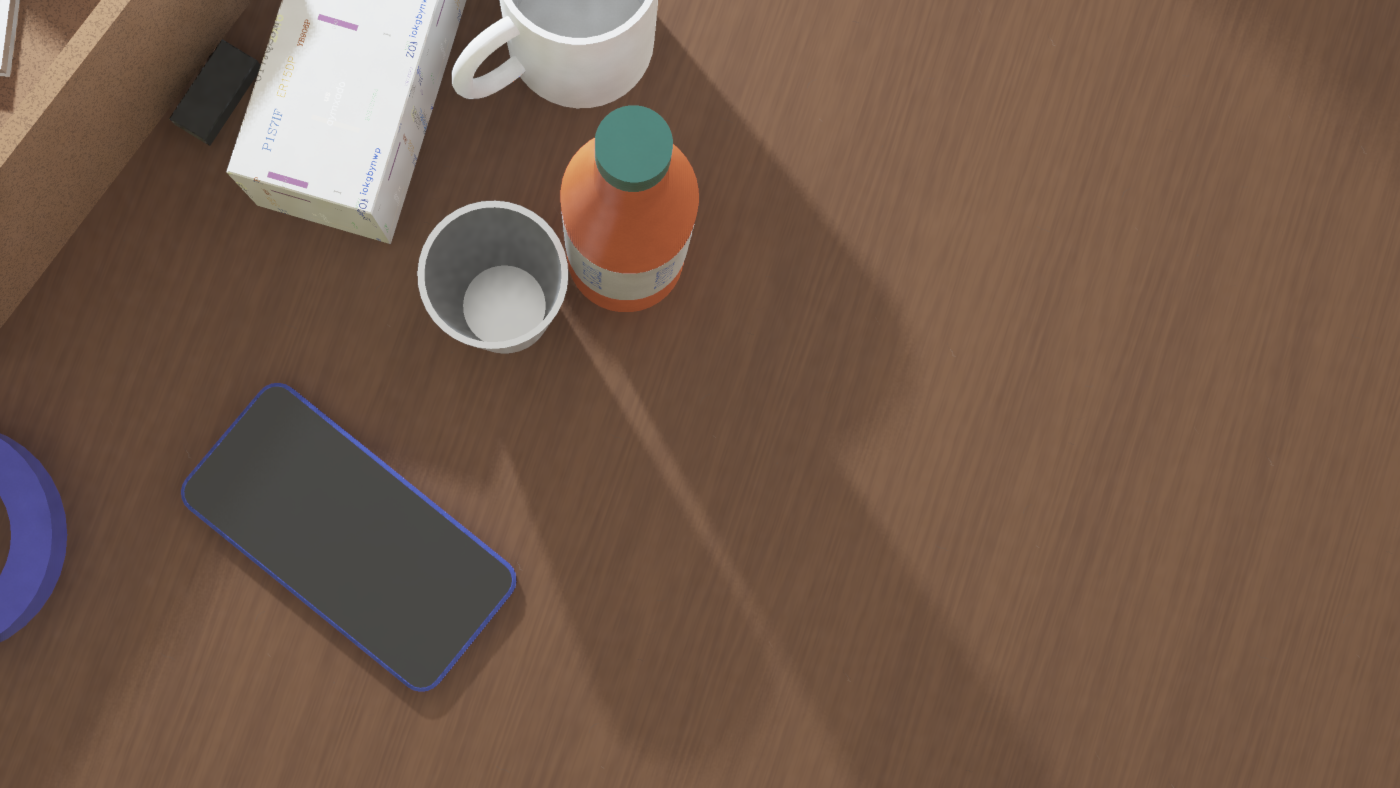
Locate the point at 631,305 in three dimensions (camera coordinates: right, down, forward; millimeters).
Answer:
(-34, -44, 871)

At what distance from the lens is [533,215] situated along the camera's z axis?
797mm

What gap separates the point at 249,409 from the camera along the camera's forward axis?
869 millimetres

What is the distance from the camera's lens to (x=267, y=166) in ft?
2.673

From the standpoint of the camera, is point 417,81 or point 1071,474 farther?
point 1071,474

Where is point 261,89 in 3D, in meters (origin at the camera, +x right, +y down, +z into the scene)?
(-0.205, -0.142, 0.818)

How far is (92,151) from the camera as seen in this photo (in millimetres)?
839

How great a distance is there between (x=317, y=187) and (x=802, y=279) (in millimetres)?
248

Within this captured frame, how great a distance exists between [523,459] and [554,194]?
137 millimetres

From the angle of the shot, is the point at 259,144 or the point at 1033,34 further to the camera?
the point at 1033,34

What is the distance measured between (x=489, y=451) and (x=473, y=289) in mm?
82

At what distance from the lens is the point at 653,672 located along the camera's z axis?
2.871ft

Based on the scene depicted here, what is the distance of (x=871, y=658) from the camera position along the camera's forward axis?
88.2cm

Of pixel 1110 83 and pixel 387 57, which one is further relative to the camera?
pixel 1110 83

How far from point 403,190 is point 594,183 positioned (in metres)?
0.199

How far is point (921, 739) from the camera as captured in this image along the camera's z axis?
879mm

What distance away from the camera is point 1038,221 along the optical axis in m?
0.910
